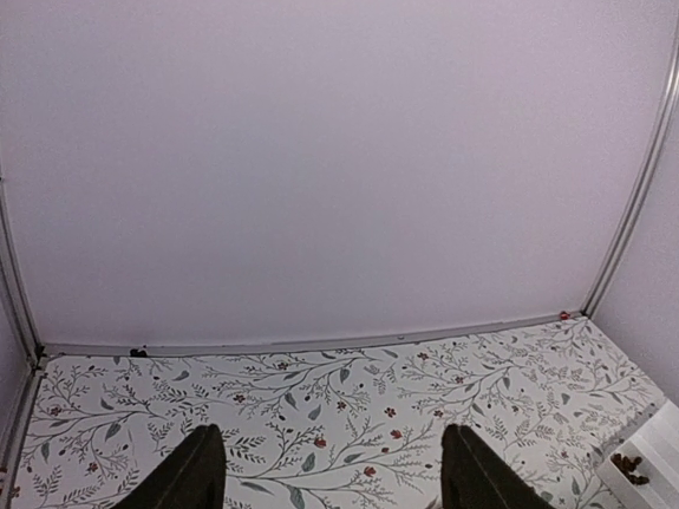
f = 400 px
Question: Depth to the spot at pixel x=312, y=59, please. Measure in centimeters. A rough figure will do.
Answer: The estimated depth of the spot at pixel x=312, y=59 from the camera is 45cm.

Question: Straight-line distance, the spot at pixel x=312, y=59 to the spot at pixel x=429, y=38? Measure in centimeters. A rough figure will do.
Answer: In the real scene, the spot at pixel x=312, y=59 and the spot at pixel x=429, y=38 are separated by 16cm, point to point.

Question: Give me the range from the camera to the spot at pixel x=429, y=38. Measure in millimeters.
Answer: The camera is separated from the spot at pixel x=429, y=38 by 470mm.

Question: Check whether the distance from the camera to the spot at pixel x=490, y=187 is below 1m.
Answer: yes

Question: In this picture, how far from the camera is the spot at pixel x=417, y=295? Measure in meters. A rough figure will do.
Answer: Seen from the camera, the spot at pixel x=417, y=295 lies at a depth of 0.69m.

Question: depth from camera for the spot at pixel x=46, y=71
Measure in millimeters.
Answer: From the lens, the spot at pixel x=46, y=71 is about 352mm away.

